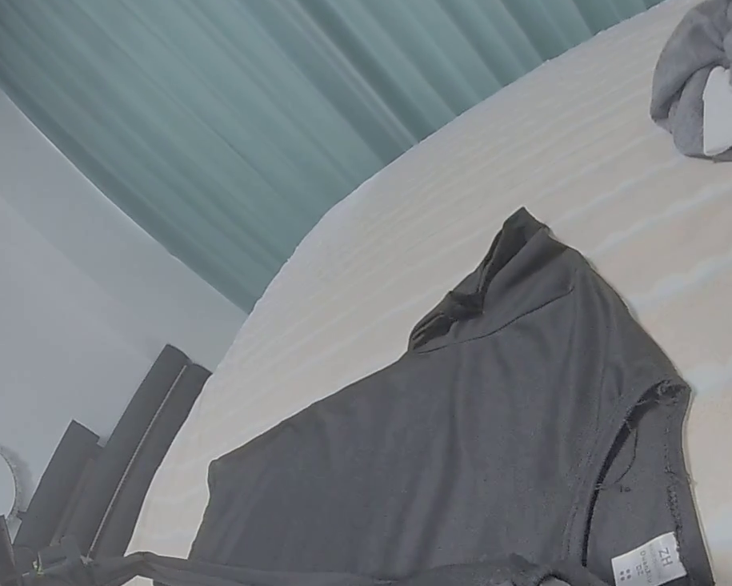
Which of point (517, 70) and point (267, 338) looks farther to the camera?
point (517, 70)

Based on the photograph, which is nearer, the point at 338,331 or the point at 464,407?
the point at 464,407

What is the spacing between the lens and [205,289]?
8.786 ft

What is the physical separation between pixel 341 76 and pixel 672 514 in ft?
5.780

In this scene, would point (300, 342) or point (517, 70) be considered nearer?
point (300, 342)

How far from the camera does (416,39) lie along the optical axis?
1407 millimetres

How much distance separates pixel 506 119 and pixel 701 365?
2.452 feet

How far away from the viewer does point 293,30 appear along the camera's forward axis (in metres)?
1.551

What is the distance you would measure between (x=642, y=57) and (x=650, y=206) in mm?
483

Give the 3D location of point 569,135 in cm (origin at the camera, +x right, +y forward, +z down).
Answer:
(25.3, 49.9, -22.0)

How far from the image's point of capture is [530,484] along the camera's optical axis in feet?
0.624

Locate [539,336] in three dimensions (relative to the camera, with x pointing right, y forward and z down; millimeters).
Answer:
(117, 266, 28)

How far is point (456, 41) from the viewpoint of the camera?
1.355 m

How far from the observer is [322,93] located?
1.678 meters

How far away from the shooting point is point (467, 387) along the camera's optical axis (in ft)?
0.946

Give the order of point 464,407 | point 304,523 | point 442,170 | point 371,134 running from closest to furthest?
point 464,407, point 304,523, point 442,170, point 371,134

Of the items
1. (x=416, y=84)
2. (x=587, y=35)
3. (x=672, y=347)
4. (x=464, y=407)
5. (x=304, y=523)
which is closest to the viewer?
(x=672, y=347)

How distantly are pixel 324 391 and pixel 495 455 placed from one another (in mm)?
297

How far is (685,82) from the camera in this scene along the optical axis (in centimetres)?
29.8

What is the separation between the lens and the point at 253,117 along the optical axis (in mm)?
1867

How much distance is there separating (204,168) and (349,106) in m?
0.874

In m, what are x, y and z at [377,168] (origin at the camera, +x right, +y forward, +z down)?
(0.032, 1.811, -0.528)

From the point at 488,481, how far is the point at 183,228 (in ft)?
8.335
